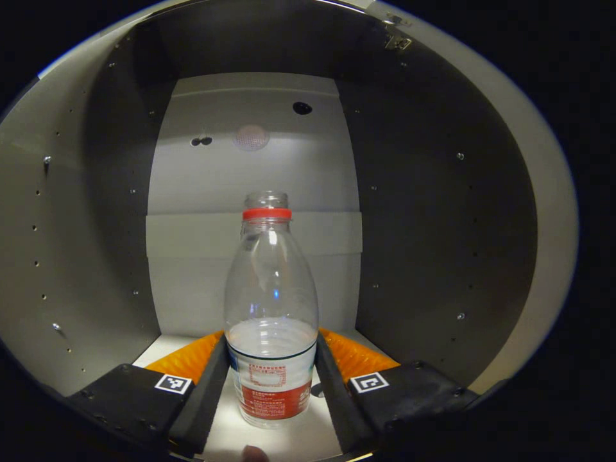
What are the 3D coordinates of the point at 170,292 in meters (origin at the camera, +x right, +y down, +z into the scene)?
(-0.198, 0.105, 0.238)

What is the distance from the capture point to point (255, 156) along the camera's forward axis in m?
0.267

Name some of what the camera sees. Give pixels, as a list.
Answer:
- cabinet [53, 256]
- water bottle [271, 308]

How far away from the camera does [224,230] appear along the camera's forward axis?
0.246 meters

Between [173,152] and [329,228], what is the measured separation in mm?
263

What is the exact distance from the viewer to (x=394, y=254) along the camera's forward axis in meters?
0.227

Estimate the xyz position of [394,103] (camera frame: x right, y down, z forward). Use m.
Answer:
(0.113, -0.169, 0.184)

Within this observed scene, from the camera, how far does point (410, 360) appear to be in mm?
161

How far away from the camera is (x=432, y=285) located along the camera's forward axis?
0.161m

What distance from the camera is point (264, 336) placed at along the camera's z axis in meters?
0.096

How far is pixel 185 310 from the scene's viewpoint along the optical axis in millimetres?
243

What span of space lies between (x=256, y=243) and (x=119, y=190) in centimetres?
21.9

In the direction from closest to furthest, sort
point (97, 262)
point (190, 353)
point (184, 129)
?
1. point (190, 353)
2. point (97, 262)
3. point (184, 129)

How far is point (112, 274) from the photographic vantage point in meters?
0.152

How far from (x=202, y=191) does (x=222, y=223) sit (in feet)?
0.197

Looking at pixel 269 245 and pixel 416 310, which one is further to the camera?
pixel 416 310

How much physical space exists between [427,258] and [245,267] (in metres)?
0.164

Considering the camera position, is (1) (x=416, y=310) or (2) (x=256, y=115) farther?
(2) (x=256, y=115)
